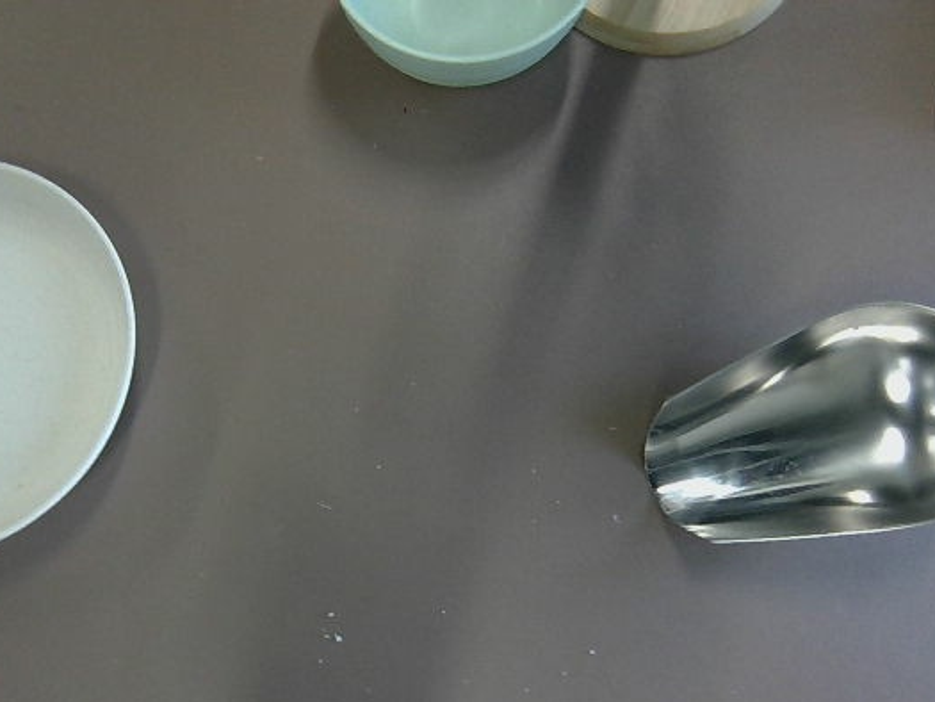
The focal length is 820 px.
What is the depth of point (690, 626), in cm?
38.1
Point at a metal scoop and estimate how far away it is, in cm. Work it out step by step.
Location: (836, 432)
Edges: (802, 330), (821, 534)
Size in the image = sqrt((821 - 802)**2 + (534 - 330)**2) = 205 px
Actual size ~ 9.1 cm
Depth = focal length * actual size / size in the image = 820 * 9.1 / 205 = 36.4 cm
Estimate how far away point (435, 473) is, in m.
0.40
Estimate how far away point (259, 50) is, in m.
0.45
